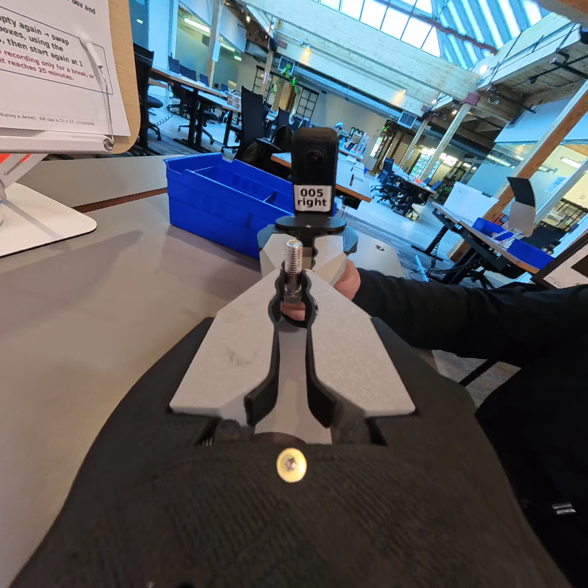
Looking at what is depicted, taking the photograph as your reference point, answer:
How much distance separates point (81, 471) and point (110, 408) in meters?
0.172

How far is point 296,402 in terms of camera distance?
0.247m

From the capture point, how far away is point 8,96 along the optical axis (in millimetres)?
203

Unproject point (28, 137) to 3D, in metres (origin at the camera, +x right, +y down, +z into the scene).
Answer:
(-0.228, -0.134, 0.212)

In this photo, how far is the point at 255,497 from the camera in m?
0.045

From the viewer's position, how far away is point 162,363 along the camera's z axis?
0.076 meters

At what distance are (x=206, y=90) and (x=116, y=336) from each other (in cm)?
455.1

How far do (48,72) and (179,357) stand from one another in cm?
32.3

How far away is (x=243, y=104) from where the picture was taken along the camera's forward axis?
2.005 metres

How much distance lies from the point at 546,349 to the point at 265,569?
1.577ft

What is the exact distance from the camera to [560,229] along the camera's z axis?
4.095 meters

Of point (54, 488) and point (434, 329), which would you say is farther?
point (434, 329)

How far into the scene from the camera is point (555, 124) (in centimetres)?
301.6

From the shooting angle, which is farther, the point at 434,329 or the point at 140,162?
the point at 140,162

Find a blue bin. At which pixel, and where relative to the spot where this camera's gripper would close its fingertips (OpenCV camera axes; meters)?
(216, 203), offset (-0.121, -0.128, 0.236)

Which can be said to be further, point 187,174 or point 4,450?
point 187,174

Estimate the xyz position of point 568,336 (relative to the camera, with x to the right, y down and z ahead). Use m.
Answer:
(0.372, 0.057, 0.334)

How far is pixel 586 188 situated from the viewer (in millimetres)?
4119
